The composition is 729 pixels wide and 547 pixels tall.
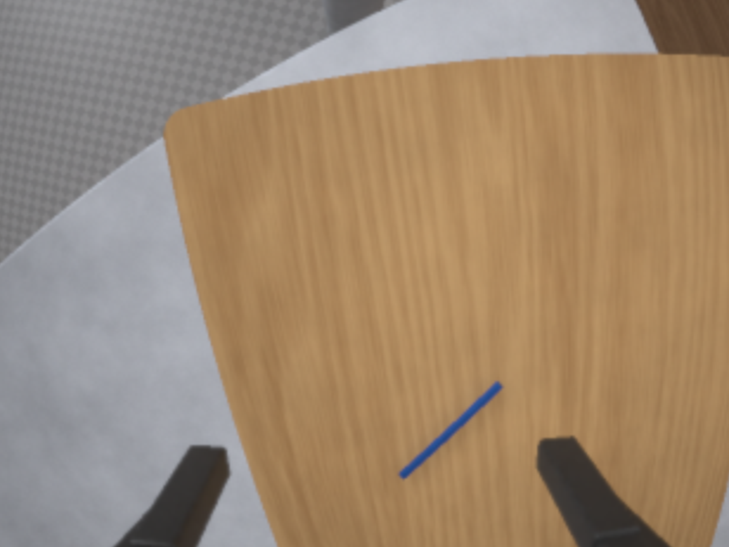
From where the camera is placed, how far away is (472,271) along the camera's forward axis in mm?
273

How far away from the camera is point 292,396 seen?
28.8cm

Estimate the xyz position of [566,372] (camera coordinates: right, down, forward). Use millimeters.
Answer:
(118, 57, 291)

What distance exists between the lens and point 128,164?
252mm

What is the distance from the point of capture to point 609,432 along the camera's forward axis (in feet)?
0.996

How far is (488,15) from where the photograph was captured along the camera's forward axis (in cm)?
23.9

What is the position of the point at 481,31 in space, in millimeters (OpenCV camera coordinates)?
(57, -121, 241)

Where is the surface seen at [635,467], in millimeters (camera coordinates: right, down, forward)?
(185, 131, 313)

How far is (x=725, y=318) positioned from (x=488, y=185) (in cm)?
18.5

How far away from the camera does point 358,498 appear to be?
308 mm

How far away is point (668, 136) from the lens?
25.6 cm

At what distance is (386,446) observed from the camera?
299 mm

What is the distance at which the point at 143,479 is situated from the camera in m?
0.301
